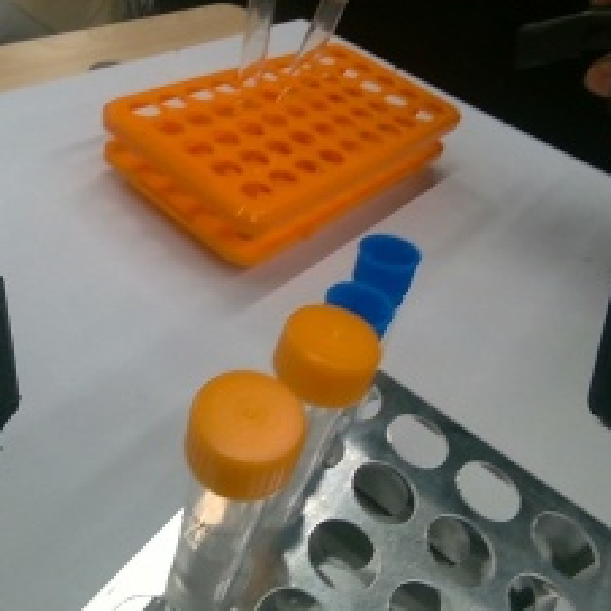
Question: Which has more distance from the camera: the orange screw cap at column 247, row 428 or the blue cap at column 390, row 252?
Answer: The blue cap

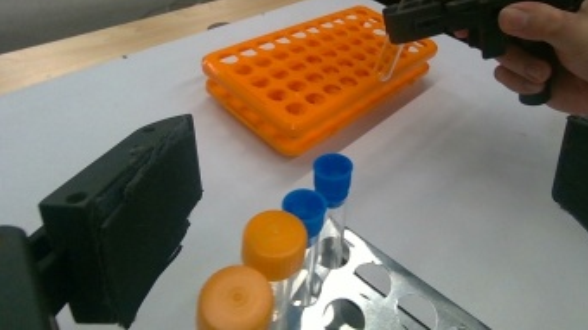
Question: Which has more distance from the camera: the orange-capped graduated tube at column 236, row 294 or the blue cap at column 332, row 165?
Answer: The blue cap

